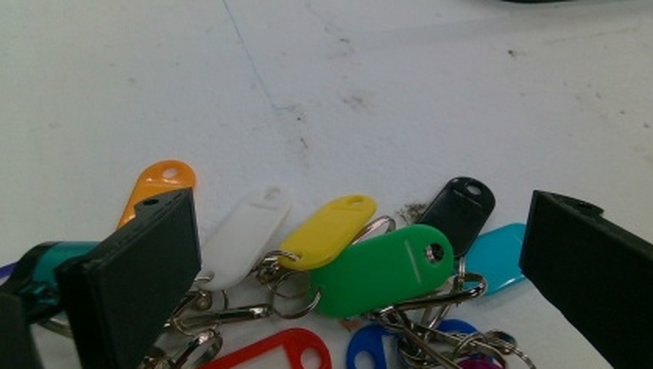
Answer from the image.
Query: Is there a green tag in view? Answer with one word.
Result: Yes
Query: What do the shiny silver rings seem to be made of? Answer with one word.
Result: Metal
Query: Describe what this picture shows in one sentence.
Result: A pile of colourful key tags with silver rings and clips lies on a marked white surface between two black gripper fingers.
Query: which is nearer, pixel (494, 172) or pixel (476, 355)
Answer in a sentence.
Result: Out of pixel (494, 172) and pixel (476, 355), closest to the camera is pixel (476, 355).
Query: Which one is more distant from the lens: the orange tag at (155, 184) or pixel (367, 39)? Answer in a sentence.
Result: Ranking the orange tag at (155, 184) and pixel (367, 39) by depth, the farther comes out as pixel (367, 39).
